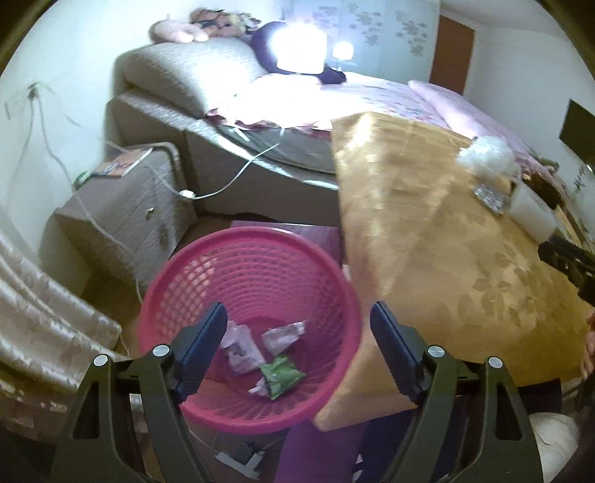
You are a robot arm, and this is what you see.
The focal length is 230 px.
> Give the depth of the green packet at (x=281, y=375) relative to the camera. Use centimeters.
27.2
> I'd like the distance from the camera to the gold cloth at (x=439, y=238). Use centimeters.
17.6
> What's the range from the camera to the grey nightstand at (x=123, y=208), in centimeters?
55.5
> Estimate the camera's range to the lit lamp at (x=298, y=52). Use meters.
0.593
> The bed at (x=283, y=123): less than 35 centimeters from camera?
no
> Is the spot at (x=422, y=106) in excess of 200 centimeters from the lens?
no
